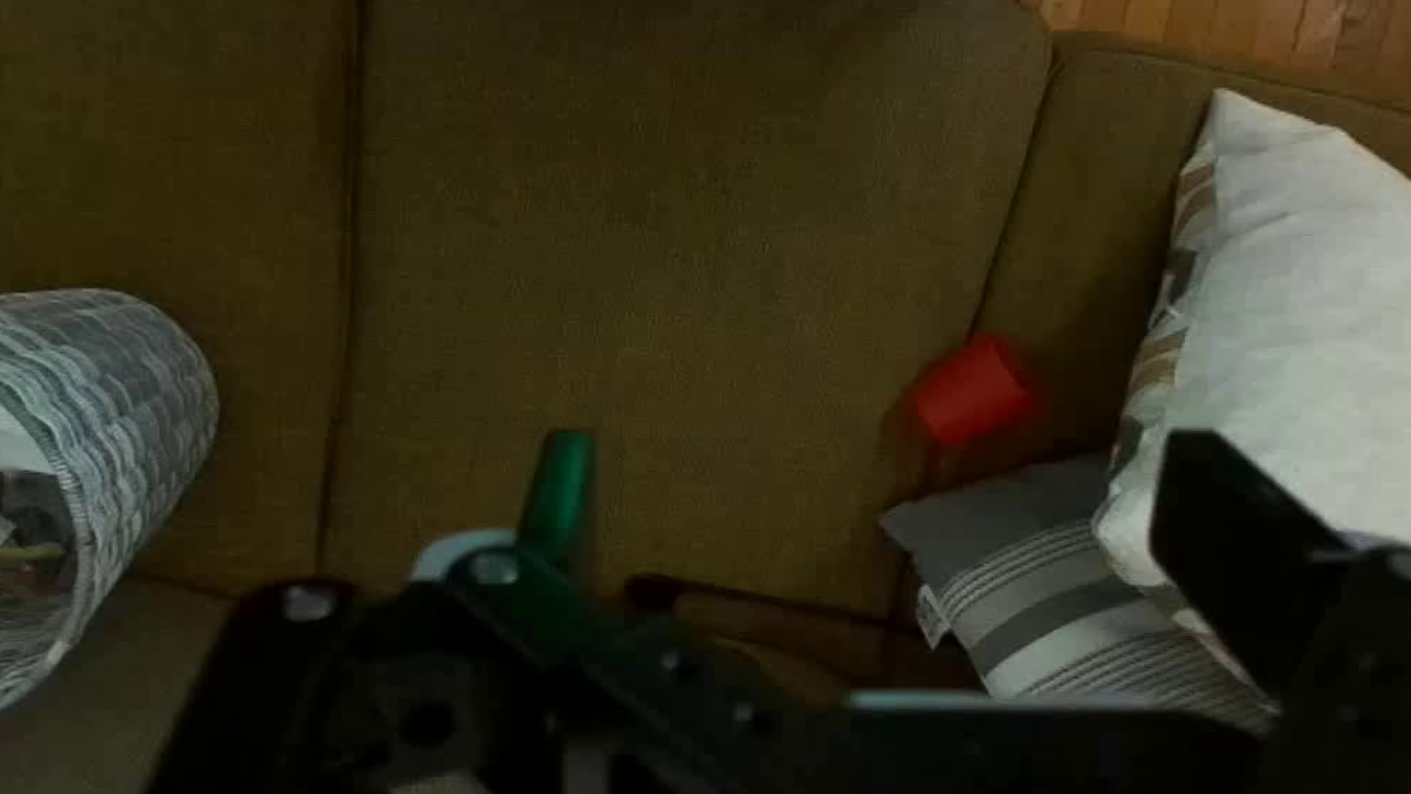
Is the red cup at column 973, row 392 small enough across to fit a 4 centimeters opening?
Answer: Nope.
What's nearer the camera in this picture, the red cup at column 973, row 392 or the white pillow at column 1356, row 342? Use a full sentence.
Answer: Weighing the red cup at column 973, row 392 against the white pillow at column 1356, row 342 for camera distance, the nearer is the white pillow.
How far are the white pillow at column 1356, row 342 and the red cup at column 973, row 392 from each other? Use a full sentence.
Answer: The estimated distance from the red cup at column 973, row 392 to the white pillow at column 1356, row 342 is 26.0 centimeters.
